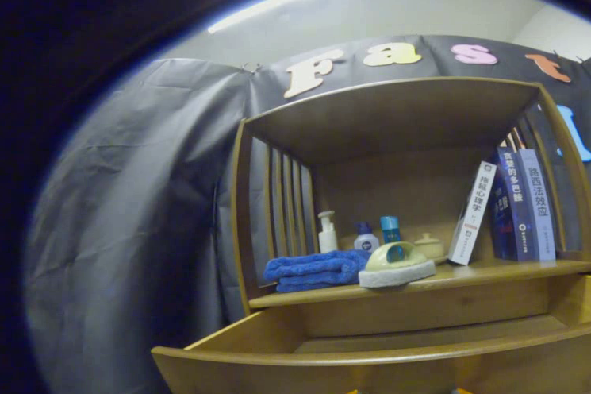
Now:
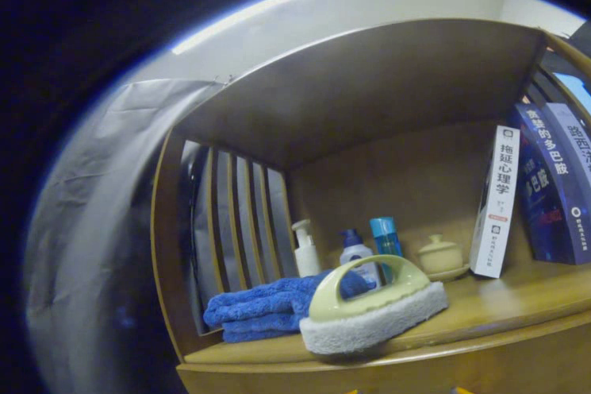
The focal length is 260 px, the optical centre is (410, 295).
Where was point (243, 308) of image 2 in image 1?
[303, 267]
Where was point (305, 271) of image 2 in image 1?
[326, 250]
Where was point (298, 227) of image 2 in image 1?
[324, 216]
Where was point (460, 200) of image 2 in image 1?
[447, 209]
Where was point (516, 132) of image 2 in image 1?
[493, 167]
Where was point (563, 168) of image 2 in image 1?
[519, 197]
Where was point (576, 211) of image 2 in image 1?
[522, 227]
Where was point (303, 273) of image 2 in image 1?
[324, 251]
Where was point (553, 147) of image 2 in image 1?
[515, 182]
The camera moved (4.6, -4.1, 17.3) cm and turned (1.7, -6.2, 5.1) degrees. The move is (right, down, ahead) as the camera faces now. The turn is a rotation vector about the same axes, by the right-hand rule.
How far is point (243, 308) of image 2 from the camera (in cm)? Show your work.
Match in image 1: (303, 267)
Lens distortion: too large to triangulate
Estimated depth: about 23.1 cm
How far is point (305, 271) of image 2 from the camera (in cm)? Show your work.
Match in image 1: (326, 250)
Lens distortion: too large to triangulate
Estimated depth: about 45.1 cm
